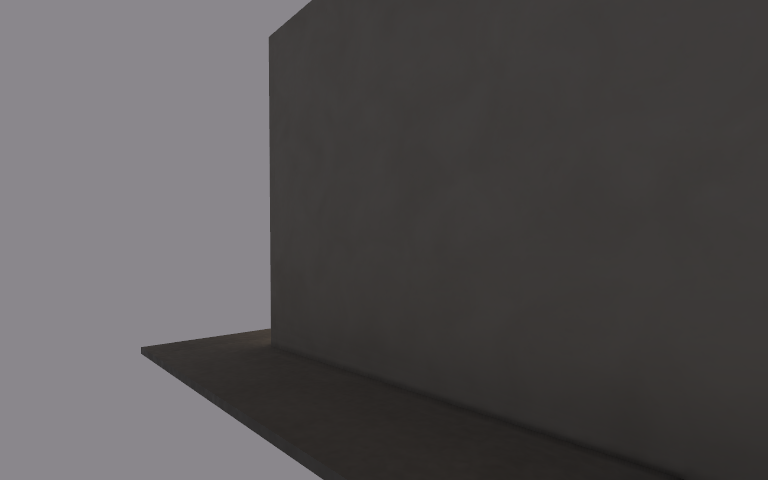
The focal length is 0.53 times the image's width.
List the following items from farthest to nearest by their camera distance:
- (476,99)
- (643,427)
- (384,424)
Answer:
(476,99), (384,424), (643,427)

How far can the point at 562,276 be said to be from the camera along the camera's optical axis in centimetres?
150.0

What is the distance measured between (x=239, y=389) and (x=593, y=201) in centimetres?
186.3

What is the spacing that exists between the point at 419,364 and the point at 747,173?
1443 millimetres

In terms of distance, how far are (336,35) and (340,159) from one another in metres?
0.780

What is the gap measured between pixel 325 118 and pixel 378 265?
1053 millimetres

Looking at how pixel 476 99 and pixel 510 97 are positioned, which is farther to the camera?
pixel 476 99

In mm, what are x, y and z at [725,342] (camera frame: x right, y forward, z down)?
(959, 1158, 288)

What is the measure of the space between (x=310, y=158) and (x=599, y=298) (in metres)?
1.974

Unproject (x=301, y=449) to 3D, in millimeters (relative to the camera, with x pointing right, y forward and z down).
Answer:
(-291, 1456, 740)

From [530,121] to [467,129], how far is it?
29.8 cm

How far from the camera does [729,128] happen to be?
1.157 m

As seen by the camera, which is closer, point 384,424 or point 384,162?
point 384,424

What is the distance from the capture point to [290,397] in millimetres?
1994

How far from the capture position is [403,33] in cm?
212.0

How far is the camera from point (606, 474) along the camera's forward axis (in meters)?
1.260

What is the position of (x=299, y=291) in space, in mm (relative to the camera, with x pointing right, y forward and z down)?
(-583, 2845, 355)

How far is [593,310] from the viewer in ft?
4.656

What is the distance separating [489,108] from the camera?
5.694 feet

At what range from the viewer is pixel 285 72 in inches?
119.03

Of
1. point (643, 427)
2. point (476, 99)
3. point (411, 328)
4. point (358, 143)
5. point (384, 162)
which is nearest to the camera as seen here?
point (643, 427)

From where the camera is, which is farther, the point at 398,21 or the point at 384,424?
the point at 398,21

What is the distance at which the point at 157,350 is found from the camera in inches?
120.49
